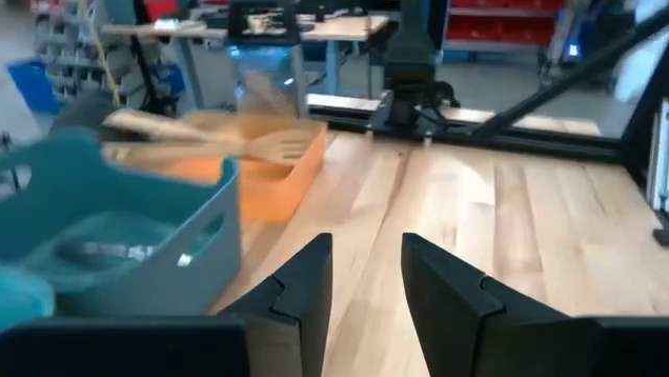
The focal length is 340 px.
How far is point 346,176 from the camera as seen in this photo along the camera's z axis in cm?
53.7

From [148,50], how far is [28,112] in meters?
1.240

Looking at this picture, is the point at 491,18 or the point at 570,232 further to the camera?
the point at 491,18

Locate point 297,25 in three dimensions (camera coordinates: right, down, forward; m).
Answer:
(-0.058, -0.250, 0.525)

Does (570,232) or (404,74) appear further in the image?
(404,74)

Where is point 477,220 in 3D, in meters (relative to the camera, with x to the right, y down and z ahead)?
(0.185, 0.042, 0.439)

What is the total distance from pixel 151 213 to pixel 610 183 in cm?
64.9

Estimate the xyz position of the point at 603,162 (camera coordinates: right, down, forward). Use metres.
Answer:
(0.437, -0.042, 0.545)

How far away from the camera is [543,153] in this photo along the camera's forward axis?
56.7 cm

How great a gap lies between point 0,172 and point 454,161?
598 mm

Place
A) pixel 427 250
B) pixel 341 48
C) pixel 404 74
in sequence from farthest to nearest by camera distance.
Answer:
pixel 341 48 > pixel 404 74 > pixel 427 250

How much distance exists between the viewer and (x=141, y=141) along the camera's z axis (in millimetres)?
478

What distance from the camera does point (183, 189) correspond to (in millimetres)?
397

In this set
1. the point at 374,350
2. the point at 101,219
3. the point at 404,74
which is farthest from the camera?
the point at 404,74

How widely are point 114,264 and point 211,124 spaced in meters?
0.281

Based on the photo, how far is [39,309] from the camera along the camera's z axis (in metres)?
0.204

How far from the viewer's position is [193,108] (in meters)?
2.935

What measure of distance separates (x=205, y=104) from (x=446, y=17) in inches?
115.27

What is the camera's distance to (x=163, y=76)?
3.151 m

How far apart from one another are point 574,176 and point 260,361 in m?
0.611

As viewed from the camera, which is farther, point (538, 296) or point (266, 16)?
point (266, 16)

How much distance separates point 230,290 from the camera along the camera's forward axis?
35.9 cm

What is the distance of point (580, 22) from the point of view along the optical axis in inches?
132.15
